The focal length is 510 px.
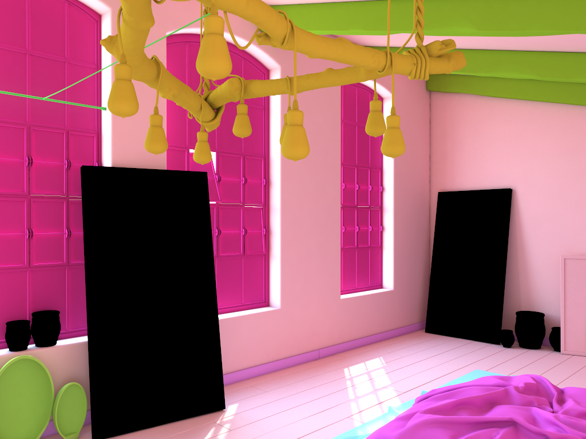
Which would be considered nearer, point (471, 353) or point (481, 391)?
point (481, 391)

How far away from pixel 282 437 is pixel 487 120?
5.68m

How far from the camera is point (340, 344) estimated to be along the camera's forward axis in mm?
6661

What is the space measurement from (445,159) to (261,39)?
679 cm

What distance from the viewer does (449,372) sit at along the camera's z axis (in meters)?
5.78

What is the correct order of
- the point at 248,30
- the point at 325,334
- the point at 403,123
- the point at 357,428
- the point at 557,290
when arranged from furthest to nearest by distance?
the point at 403,123 → the point at 557,290 → the point at 325,334 → the point at 248,30 → the point at 357,428

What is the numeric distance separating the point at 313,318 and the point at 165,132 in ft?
9.60

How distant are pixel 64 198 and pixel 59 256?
1.64 ft

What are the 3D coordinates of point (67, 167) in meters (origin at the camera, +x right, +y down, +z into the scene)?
(-1.95, -0.50, 4.39)

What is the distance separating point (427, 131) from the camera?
8220mm

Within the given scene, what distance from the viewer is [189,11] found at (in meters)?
5.01

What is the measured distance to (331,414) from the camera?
4.52 meters

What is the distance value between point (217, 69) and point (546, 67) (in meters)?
4.92

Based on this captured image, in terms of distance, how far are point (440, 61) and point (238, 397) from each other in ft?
12.4

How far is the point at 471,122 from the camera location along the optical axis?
7.77 metres

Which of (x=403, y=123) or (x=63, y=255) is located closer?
(x=63, y=255)

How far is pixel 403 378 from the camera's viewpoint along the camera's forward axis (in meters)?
5.56

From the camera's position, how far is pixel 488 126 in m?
7.59

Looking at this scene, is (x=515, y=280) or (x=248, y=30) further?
(x=515, y=280)

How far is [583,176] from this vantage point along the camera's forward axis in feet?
21.9

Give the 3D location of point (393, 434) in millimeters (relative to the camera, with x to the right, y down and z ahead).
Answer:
(673, 1404, 3399)

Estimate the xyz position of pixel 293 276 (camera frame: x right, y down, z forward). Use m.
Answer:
(0.01, 0.61, 6.06)

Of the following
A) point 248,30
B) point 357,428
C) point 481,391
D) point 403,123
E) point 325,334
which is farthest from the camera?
point 403,123
